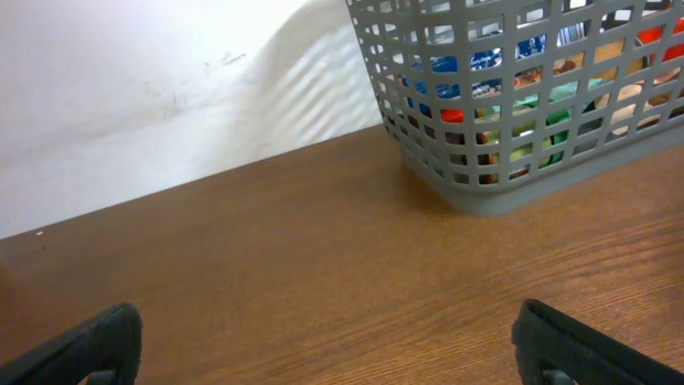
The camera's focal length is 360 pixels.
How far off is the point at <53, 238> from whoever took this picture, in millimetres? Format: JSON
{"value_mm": 567}

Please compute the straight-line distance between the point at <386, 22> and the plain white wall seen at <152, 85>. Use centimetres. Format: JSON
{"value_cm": 38.9}

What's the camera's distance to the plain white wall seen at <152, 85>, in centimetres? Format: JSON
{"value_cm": 53.8}

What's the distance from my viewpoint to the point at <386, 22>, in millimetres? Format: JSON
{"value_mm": 326}

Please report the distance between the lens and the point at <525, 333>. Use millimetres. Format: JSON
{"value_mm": 78}

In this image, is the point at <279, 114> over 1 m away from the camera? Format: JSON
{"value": false}

